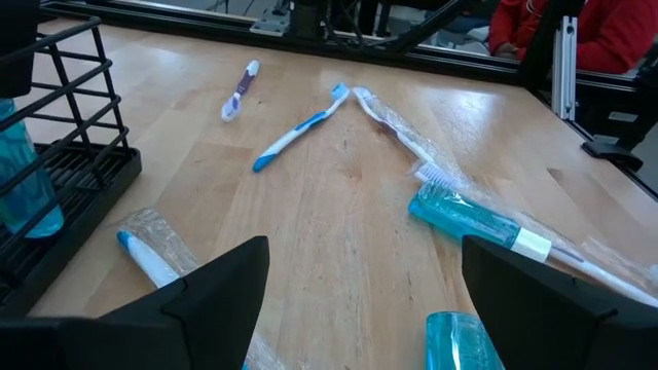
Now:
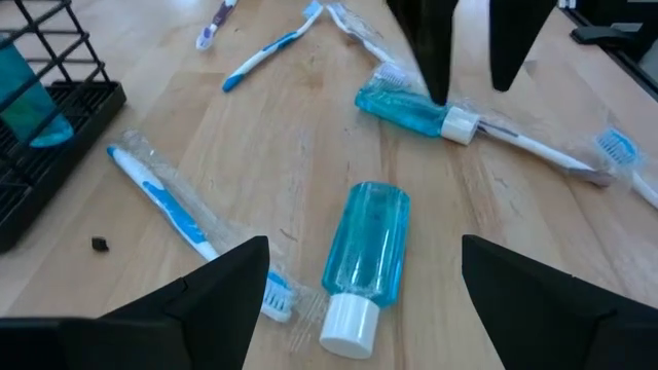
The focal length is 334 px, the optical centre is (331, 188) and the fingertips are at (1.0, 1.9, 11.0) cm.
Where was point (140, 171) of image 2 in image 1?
[161, 270]
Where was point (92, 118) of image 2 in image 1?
[102, 194]
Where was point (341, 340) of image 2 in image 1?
out of view
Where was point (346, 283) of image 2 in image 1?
out of view
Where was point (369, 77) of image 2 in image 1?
[412, 175]
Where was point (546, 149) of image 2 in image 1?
[619, 283]
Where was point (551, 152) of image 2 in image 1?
[627, 287]
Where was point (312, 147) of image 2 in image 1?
[364, 250]
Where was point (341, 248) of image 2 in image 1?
out of view
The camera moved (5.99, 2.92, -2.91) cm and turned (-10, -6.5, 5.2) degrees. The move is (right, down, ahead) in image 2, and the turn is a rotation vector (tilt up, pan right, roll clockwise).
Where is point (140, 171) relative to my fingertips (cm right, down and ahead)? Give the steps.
Match in image 1: (161, 270)
Lens distortion: small
Without the rotation = (161, 270) rotated by (10, 6.5, -5.2) degrees = (215, 220)
Parallax in x = 215 − 140 = 75 px
Pixels from centre = 215 − 331 = -116 px
Depth = (focal length × move right − pixels from centre × move ahead) ÷ parallax = (334 × 5.99 − (-116) × (-2.91)) ÷ 75 = (2000.66 − 337.56) ÷ 75 = 1663.1 ÷ 75 = 22.2 cm
Right of the camera ≈ -12.9 cm
Down from the camera ≈ -1.1 cm
Offset = (right, down, depth) − fingertips = (-12.9, -1.1, 22.2) − (1.0, 1.9, 11.0) = (-13.9, -3.0, 11.2) cm
Between the fingers? no
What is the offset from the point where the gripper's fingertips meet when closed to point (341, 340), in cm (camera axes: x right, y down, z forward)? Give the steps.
Match in image 1: out of view, so can't triangulate
Depth ≈ 13.4 cm
Right of the camera = (x − centre x) × depth ÷ focal length = (341 − 331) × 13.4 ÷ 334 = 0.4 cm
Down from the camera = (y − centre y) × depth ÷ focal length = (340 − 188) × 13.4 ÷ 334 = 6.1 cm
Offset = (right, down, depth) − fingertips = (0.4, 6.1, 13.4) − (1.0, 1.9, 11.0) = (-0.6, 4.2, 2.4) cm
Between the fingers? no
